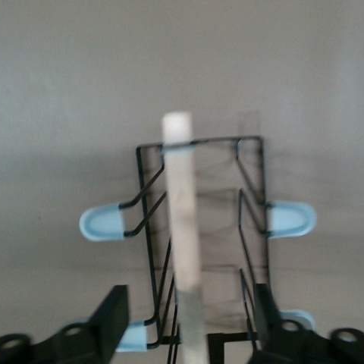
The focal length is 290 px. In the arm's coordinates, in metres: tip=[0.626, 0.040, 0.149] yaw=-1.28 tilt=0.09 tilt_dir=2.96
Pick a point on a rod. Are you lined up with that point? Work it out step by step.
Rod: pixel (183, 228)
Going straight down, the gripper lands at: (191, 296)
Error right in the picture: about -0.002 m
Error up in the picture: about 0.041 m
Picture right, in the arm's axes = (cos(yaw), sin(yaw)) = (cos(-1.28), sin(-1.28)) = (0.287, -0.958)
Picture up, in the arm's axes = (-sin(yaw), cos(yaw)) = (0.958, 0.287)
Move = error right * picture right + error up * picture up = -0.002 * (0.287, -0.958) + 0.041 * (0.958, 0.287) = (0.039, 0.014) m
Target = tip + move = (0.626, 0.040) + (0.039, 0.014) = (0.665, 0.054) m
Length of the move = sqrt(0.039^2 + 0.014^2) = 0.041 m
Lined up (within 0.02 m)? 0.041 >= 0.02, so no
